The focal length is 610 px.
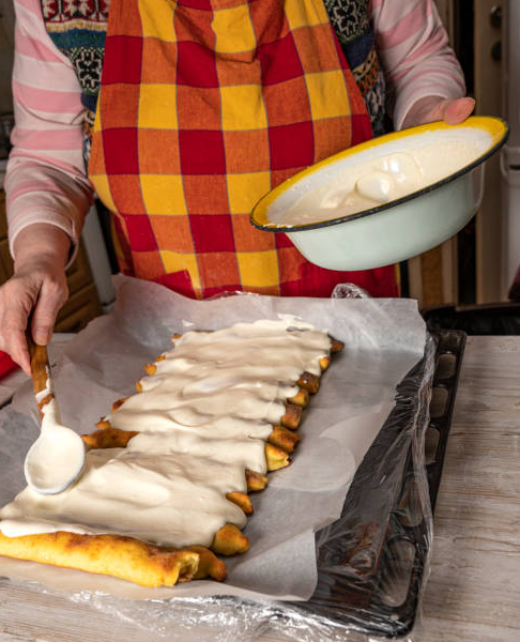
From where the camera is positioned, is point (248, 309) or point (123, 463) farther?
point (248, 309)

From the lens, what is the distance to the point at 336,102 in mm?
1185

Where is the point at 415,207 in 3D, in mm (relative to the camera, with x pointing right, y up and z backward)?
(204, 150, -799)

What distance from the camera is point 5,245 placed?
283cm

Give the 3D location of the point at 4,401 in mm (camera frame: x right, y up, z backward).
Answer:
(-506, -160, -1207)

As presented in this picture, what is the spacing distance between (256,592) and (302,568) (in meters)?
0.07

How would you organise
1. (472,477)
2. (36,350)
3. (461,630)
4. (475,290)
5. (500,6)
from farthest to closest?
(475,290) > (500,6) > (36,350) > (472,477) > (461,630)

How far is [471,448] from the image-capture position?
88 cm

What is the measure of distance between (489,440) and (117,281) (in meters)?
0.85

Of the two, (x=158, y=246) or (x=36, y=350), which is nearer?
(x=36, y=350)

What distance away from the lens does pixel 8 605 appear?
73cm

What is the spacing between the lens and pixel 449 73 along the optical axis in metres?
1.22

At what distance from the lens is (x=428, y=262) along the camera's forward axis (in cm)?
291

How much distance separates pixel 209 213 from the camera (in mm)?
1246

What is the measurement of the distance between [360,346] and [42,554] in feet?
2.27

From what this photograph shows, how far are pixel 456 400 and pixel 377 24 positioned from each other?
0.78 meters

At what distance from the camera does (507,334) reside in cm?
122

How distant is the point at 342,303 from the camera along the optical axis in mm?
1226

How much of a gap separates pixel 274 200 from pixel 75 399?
539 millimetres

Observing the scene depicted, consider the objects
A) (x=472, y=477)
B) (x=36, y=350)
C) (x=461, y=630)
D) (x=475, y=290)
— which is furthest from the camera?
(x=475, y=290)

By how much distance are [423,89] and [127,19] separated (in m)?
0.59

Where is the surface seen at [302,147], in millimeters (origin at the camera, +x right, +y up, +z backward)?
(83, 341, -1193)

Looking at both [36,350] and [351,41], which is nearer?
[36,350]
